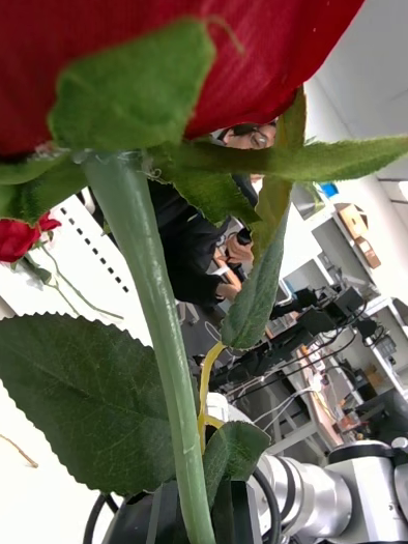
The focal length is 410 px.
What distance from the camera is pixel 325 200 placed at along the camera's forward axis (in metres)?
4.822

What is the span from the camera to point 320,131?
4.922m

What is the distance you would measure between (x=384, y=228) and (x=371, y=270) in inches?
20.85

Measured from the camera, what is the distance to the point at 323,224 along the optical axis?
4.923 meters

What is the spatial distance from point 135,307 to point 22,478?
441 mm

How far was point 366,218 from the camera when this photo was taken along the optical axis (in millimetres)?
4838

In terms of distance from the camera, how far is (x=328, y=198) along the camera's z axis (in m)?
4.866

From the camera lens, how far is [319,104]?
4912 mm

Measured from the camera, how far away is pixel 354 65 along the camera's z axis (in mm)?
4111

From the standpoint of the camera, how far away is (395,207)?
480.7 centimetres

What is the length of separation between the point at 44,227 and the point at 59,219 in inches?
3.99

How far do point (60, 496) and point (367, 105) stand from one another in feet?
15.380

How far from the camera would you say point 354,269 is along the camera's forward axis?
4885 mm

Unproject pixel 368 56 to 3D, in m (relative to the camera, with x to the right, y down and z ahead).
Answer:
(1.539, -2.020, 3.848)

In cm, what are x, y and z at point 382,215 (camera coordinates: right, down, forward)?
(212.1, -67.5, 482.1)

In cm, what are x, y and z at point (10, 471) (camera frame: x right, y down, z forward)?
(-22.2, 23.0, 45.5)

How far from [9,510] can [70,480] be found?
4.13 inches
